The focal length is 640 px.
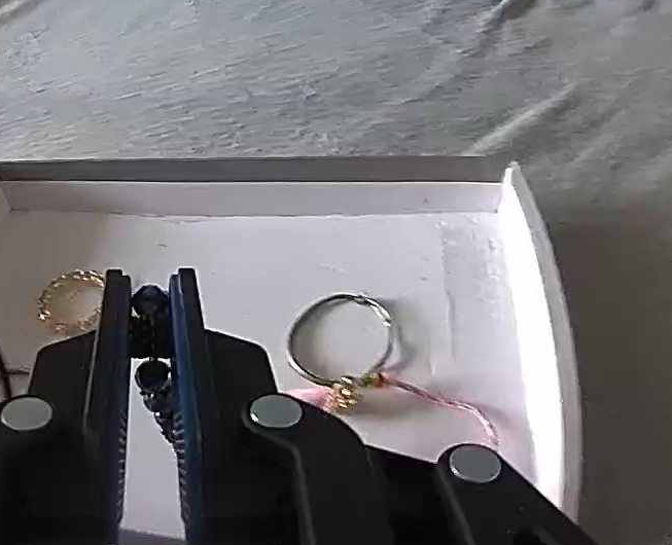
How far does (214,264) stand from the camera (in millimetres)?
314

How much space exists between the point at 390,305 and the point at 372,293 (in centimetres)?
1.1

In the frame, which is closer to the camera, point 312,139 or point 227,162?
point 227,162

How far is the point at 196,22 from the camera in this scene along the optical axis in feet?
1.59

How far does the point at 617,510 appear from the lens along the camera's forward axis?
226mm

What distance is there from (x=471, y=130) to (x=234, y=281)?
0.596 feet

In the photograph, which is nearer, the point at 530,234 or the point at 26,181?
the point at 530,234

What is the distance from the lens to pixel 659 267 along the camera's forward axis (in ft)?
1.01

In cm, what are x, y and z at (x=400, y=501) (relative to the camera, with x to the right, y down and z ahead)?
(1.0, 2.9, 7.8)

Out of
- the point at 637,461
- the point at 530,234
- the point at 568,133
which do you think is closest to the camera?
the point at 637,461

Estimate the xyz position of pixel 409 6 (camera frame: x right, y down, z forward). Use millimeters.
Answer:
(69, -212, 491)

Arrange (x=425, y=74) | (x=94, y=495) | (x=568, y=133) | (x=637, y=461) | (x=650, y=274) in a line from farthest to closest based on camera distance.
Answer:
(x=425, y=74) > (x=568, y=133) > (x=650, y=274) > (x=637, y=461) > (x=94, y=495)

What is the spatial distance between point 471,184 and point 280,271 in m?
0.10

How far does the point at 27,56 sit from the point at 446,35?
34.8 cm

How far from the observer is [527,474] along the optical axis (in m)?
0.24

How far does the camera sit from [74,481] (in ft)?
0.23

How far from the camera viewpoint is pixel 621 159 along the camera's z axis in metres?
0.36

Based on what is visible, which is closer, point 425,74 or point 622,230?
point 622,230

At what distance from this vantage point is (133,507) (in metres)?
0.23

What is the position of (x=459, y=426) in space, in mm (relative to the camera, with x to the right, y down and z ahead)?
(53, 63, 253)

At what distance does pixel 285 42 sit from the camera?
0.46 metres

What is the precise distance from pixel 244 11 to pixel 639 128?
33.1 cm
